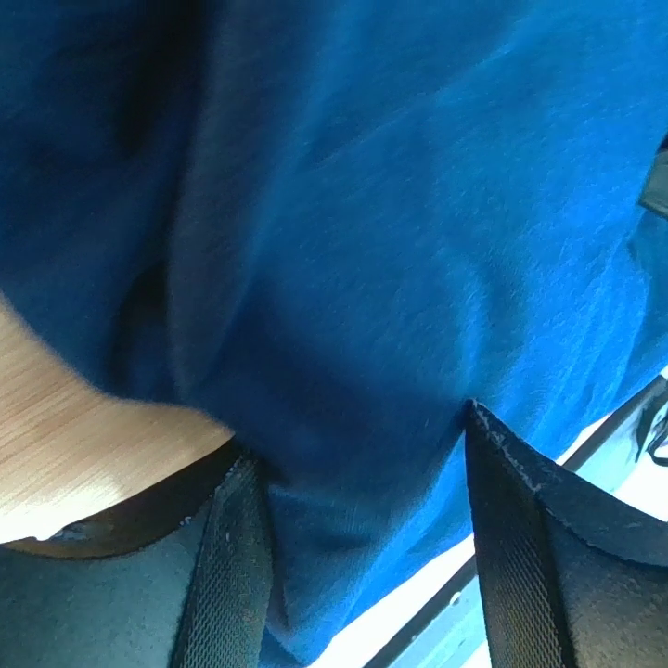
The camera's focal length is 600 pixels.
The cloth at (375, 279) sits 1.7in from the gripper's fingertips.
